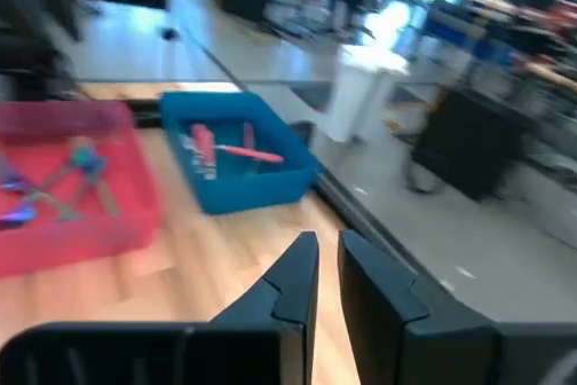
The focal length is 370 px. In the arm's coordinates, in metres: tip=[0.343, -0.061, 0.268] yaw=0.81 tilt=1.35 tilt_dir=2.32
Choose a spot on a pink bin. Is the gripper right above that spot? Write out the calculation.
Pink bin: at (128, 230)
Where the gripper would land: below the picture
Gap right in the picture ≈ -0.142 m
Gap up in the picture ≈ 0.221 m
Picture right, in the arm's axes = (cos(yaw), sin(yaw)) = (cos(0.81), sin(0.81)) = (0.689, 0.724)
Picture up, in the arm's axes = (-sin(yaw), cos(yaw)) = (-0.724, 0.689)
Move = gap right × picture right + gap up × picture up = -0.142 × (0.689, 0.724) + 0.221 × (-0.724, 0.689) = (-0.258, 0.049) m
Target = tip + move = (0.343, -0.061) + (-0.258, 0.049) = (0.085, -0.012) m
Length of the move = √((-0.258)² + 0.049²) = 0.263 m
Lined up (within 0.02 m)? 0.263 ≥ 0.02, so no
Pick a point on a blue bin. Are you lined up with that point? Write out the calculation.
Blue bin: at (289, 173)
Where the gripper would land: below the picture
Gap right in the picture ≈ 0.027 m
Gap up in the picture ≈ 0.357 m
Picture right, in the arm's axes = (cos(yaw), sin(yaw)) = (cos(0.81), sin(0.81)) = (0.689, 0.724)
Picture up, in the arm's axes = (-sin(yaw), cos(yaw)) = (-0.724, 0.689)
Move = gap right × picture right + gap up × picture up = 0.027 × (0.689, 0.724) + 0.357 × (-0.724, 0.689) = (-0.240, 0.266) m
Target = tip + move = (0.343, -0.061) + (-0.240, 0.266) = (0.103, 0.205) m
Length of the move = √((-0.240)² + 0.266²) = 0.358 m
Lined up (within 0.02 m)? 0.358 ≥ 0.02, so no
